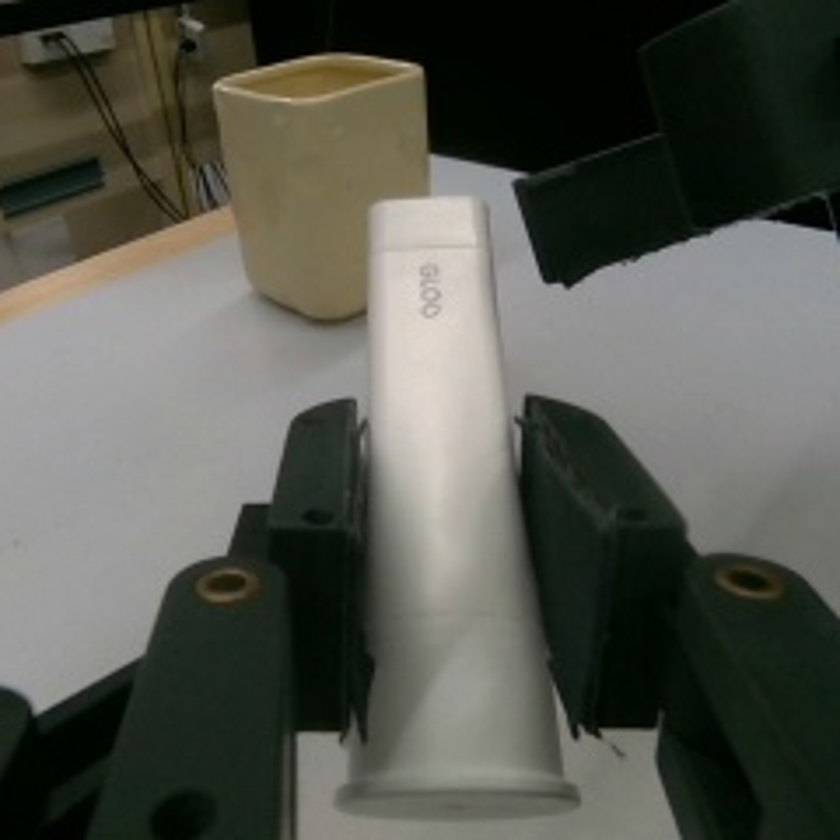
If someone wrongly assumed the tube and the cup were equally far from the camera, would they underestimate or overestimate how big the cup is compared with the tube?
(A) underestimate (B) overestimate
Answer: (A) underestimate
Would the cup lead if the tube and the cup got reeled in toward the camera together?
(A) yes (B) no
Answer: (B) no
